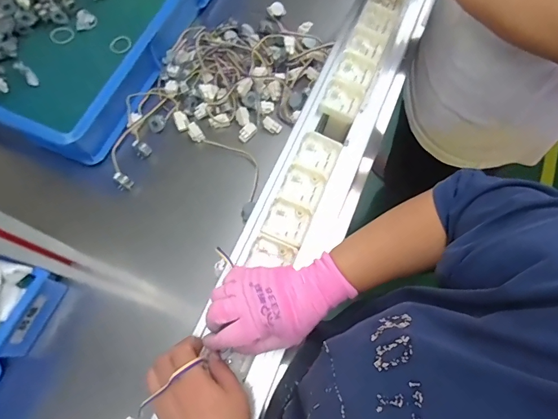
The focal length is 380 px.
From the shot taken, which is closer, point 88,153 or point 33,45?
point 88,153

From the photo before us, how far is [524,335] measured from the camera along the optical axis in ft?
0.634

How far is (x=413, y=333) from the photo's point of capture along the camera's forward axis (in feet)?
0.839

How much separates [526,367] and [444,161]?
56.0 centimetres

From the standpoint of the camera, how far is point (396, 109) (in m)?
0.708

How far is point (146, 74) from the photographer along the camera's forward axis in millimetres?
662

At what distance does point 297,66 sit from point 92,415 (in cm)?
69.0

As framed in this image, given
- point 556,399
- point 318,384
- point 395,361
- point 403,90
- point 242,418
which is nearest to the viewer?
point 556,399

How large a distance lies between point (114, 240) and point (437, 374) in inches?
30.92

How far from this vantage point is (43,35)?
738 mm

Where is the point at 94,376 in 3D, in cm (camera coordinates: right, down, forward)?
(-30.6, 27.8, 65.7)

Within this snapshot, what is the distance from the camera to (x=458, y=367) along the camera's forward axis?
0.212 meters

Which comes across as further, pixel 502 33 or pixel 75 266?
pixel 75 266

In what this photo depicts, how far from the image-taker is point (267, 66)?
2.171ft

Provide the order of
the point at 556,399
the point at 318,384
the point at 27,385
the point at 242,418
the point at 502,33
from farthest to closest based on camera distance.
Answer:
the point at 27,385, the point at 502,33, the point at 242,418, the point at 318,384, the point at 556,399

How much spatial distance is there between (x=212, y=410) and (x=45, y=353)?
1.234 feet

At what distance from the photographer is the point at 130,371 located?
2.363ft

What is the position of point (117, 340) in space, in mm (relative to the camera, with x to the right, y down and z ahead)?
(-287, 234, 702)

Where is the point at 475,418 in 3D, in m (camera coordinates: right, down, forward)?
(0.104, 0.110, 0.192)

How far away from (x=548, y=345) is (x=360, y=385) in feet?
0.401

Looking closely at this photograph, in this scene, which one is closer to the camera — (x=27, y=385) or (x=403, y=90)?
(x=27, y=385)

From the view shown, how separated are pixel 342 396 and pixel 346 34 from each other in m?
0.503

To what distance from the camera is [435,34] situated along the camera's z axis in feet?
1.981
